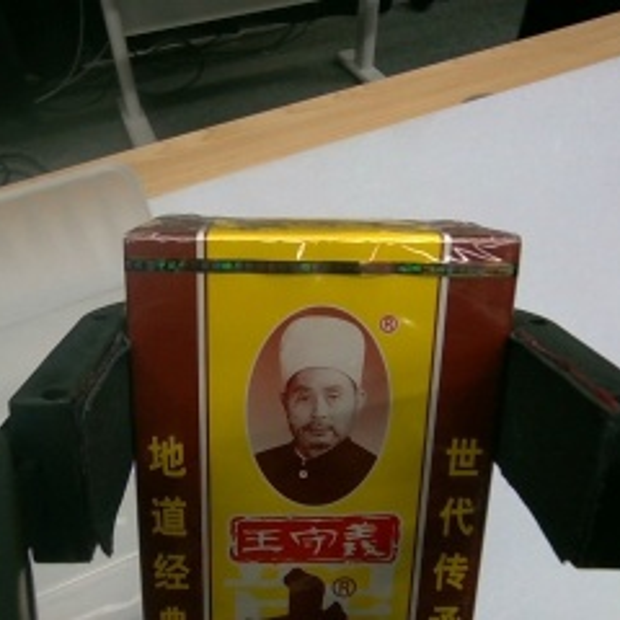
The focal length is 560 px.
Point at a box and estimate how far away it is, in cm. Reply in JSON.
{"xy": [321, 329], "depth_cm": 8.4}
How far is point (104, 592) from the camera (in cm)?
20.1
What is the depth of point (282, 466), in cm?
8.9
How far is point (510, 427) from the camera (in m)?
0.084
